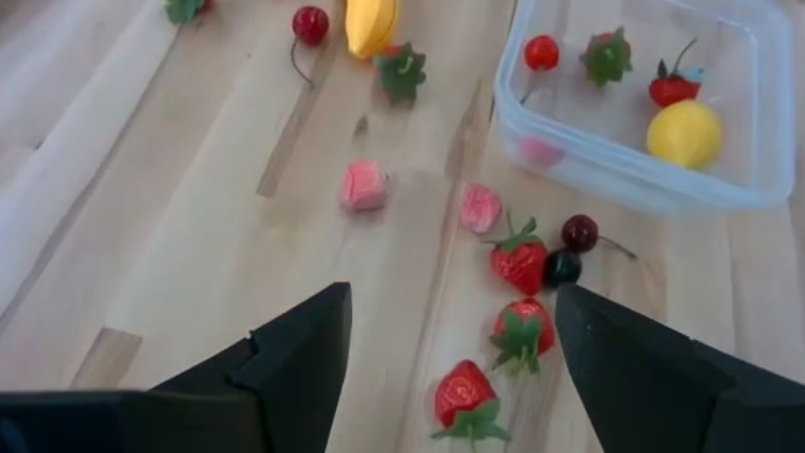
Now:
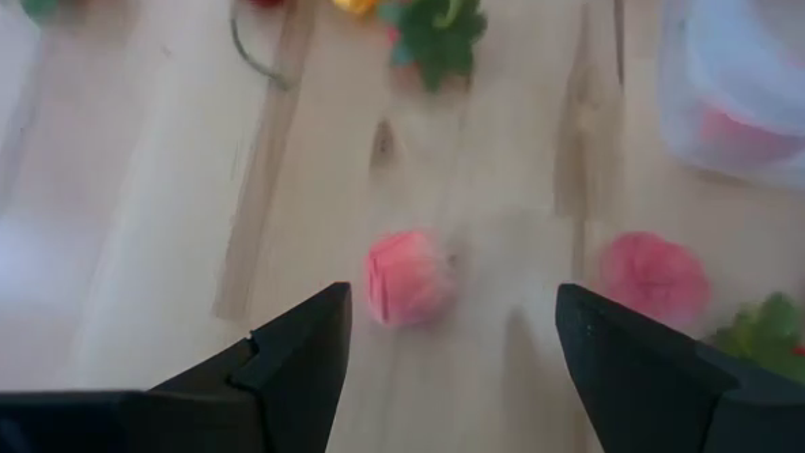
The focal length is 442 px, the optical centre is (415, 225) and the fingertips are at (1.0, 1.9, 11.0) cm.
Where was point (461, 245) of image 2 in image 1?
[393, 181]
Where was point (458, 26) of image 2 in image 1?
[410, 74]
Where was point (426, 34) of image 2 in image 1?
[393, 76]
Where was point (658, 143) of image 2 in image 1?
[502, 151]
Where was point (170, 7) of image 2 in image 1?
[255, 33]
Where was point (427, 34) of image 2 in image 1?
[394, 76]
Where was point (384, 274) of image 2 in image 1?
[353, 176]
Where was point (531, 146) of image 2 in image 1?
[437, 142]
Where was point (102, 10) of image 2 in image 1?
[210, 26]
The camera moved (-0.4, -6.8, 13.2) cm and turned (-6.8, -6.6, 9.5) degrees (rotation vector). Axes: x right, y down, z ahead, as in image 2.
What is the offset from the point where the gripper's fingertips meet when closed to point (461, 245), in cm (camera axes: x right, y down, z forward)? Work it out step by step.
Match in image 1: (393, 181)
Lens distortion: small
Without the rotation = (393, 181) rotated by (6.8, 6.6, -9.5) degrees = (432, 127)
Shift in y = 127 - 245 = -118 px
Pixels from centre = 127 - 225 = -98 px
Depth = (focal length * move down - pixels from centre * move ahead) / shift = (442 * (-6.8) - (-98) * 13.2) / (-118) = (-3005.6 - (-1293.6)) / (-118) = -1712 / (-118) = 14.5 cm
Right of the camera = (x - centre x) * depth / focal length = (461 - 415) * 14.5 / 442 = 1.5 cm
Down from the camera = (y - centre y) * depth / focal length = (245 - 225) * 14.5 / 442 = 0.7 cm
From the fingertips = (right, down, depth) - fingertips = (1.5, 0.7, 14.5) - (1.0, 1.9, 11.0) = (0.5, -1.2, 3.5) cm
Between the fingers? no
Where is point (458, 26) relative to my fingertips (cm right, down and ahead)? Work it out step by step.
Match in image 1: (410, 74)
Lens distortion: small
Without the rotation = (410, 74) rotated by (6.8, 6.6, -9.5) degrees = (431, 11)
Shift in x = 431 - 458 = -27 px
Pixels from centre = 431 - 415 = 16 px
Depth = (focal length * move right - pixels from centre * move ahead) / shift = (442 * (-0.4) - 16 * 13.2) / (-27) = (-176.8 - 211.2) / (-27) = -388 / (-27) = 14.4 cm
Right of the camera = (x - centre x) * depth / focal length = (458 - 415) * 14.4 / 442 = 1.4 cm
Down from the camera = (y - centre y) * depth / focal length = (26 - 225) * 14.4 / 442 = -6.5 cm
From the fingertips = (right, down, depth) - fingertips = (1.4, -6.5, 14.4) - (1.0, 1.9, 11.0) = (0.4, -8.4, 3.4) cm
Between the fingers? no
